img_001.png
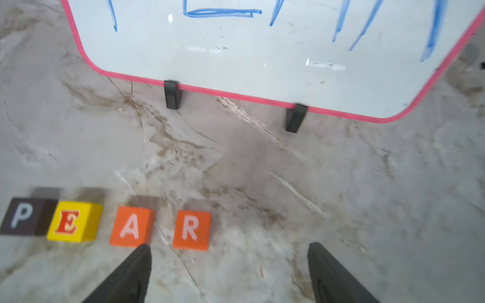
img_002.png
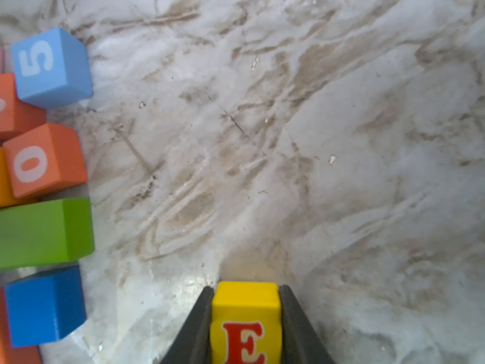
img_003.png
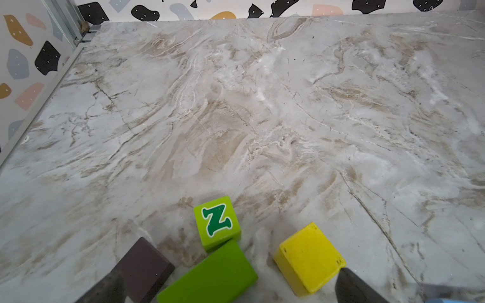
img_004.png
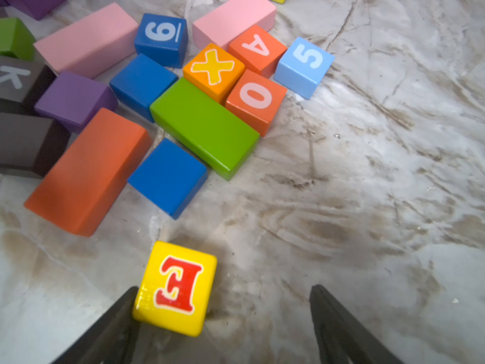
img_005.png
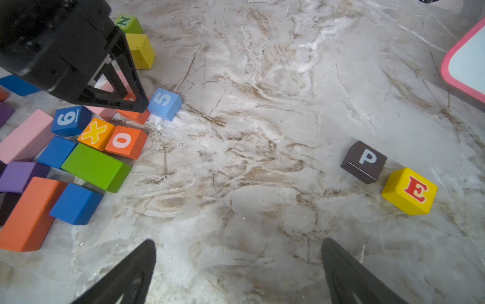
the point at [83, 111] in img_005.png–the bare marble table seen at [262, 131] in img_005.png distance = 21.4 cm
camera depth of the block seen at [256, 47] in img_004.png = 13.9 cm
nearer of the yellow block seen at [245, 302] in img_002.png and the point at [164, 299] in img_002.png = the yellow block seen at [245, 302] in img_002.png
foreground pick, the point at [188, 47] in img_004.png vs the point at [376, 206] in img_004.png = the point at [376, 206] in img_004.png
